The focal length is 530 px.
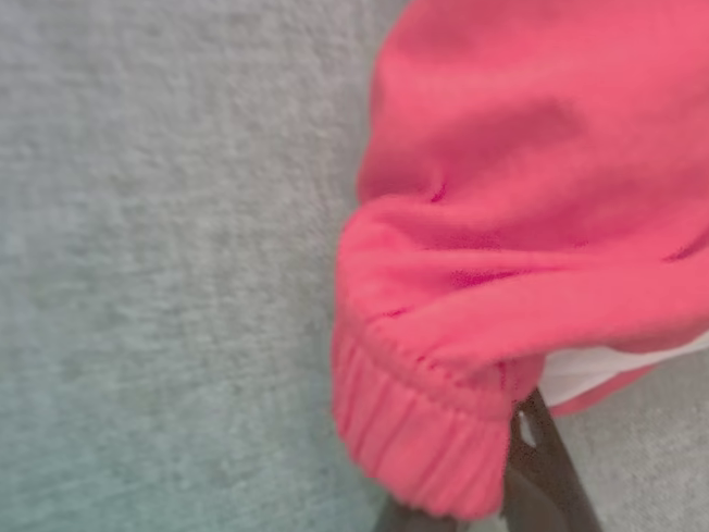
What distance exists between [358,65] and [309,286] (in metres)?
0.04

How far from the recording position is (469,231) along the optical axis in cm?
8.2

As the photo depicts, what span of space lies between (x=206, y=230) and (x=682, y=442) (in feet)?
0.35

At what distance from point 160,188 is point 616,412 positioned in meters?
0.09

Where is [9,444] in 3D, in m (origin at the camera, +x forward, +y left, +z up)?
(0.074, 0.042, -0.022)

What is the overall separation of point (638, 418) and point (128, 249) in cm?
9.7

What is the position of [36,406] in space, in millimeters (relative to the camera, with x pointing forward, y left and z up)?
(75, 39, -18)

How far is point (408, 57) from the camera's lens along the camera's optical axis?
3.40 inches

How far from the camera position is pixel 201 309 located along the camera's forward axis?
8.1cm

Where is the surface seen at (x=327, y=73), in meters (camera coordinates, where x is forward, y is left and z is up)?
(0.089, 0.003, 0.029)

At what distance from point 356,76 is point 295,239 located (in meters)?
0.03

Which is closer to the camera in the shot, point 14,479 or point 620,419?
point 14,479

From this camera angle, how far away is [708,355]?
0.349 ft

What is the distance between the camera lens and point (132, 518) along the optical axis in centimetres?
7.6

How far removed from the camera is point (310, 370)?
0.275 feet

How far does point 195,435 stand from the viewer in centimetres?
7.9

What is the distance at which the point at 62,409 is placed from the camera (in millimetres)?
75

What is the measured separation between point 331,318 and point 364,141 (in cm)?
2.8

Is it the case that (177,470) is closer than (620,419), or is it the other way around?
(177,470)

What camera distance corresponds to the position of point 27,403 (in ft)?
0.24

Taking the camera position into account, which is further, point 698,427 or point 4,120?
point 698,427
